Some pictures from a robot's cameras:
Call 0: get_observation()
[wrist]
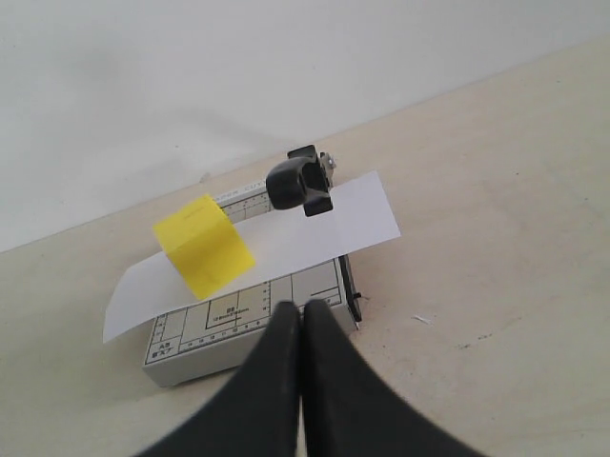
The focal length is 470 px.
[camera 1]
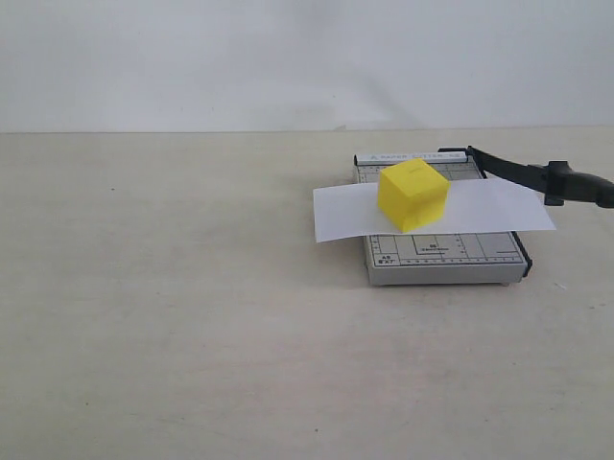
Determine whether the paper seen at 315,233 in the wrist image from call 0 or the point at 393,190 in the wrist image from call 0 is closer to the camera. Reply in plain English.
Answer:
It looks like the paper seen at 315,233 in the wrist image from call 0 is nearer.
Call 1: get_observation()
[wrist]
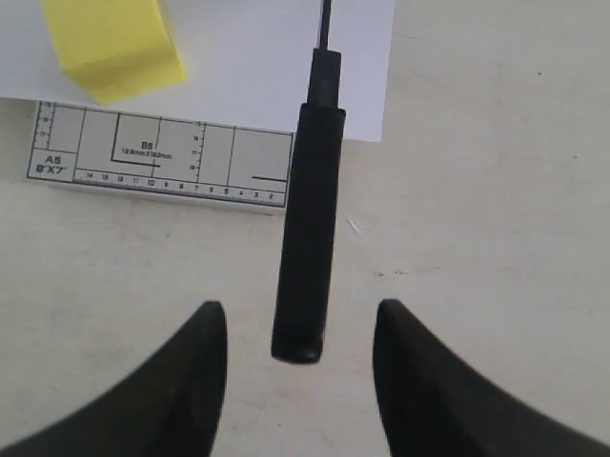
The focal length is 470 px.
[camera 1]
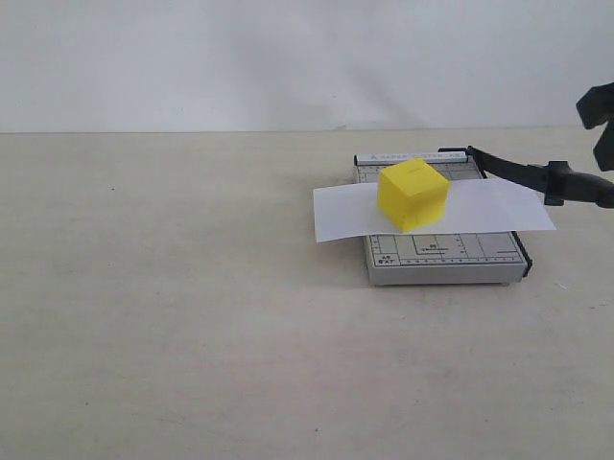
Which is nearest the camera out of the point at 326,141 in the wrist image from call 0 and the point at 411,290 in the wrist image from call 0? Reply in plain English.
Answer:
The point at 411,290 in the wrist image from call 0, by the look of it.
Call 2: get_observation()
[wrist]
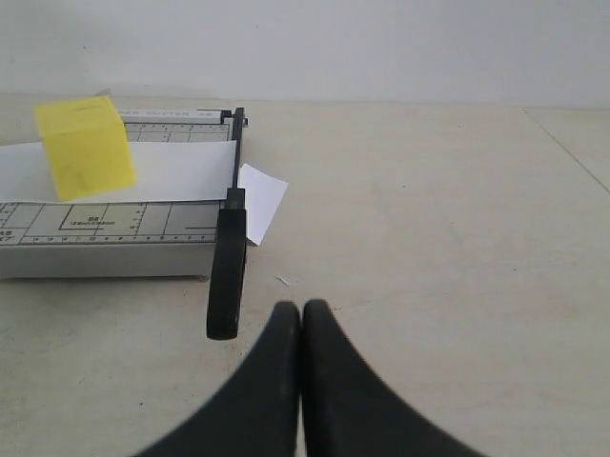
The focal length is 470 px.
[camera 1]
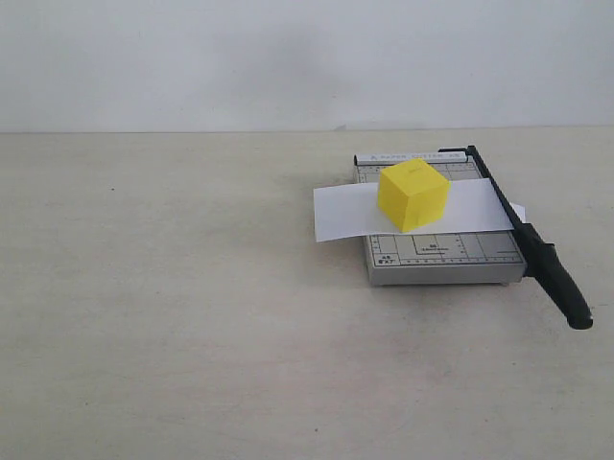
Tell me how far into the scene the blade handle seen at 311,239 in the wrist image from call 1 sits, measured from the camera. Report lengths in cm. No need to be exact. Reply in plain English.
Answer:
I'd say 17 centimetres.
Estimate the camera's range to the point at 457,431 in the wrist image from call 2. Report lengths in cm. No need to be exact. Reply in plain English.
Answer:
About 28 centimetres from the camera.
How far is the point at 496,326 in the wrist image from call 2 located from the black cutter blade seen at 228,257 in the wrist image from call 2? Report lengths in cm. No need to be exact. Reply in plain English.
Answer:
Close to 21 centimetres.
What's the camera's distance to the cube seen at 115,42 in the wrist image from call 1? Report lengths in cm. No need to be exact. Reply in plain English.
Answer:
It's 26 centimetres away.
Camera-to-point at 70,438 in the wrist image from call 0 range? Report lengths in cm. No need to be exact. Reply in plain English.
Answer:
Estimated at 41 centimetres.
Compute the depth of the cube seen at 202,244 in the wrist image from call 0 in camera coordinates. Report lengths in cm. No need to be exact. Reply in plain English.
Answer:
Close to 40 centimetres.
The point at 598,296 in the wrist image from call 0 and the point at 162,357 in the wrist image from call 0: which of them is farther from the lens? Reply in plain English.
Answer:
Farther: the point at 162,357 in the wrist image from call 0
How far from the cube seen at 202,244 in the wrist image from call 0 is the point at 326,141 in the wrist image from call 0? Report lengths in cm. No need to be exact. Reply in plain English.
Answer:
31 centimetres or so.
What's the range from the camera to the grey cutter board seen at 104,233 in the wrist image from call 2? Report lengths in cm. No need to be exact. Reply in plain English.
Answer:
I'd estimate 36 centimetres.
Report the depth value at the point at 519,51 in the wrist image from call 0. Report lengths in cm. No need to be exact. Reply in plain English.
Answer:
Maybe 61 centimetres.
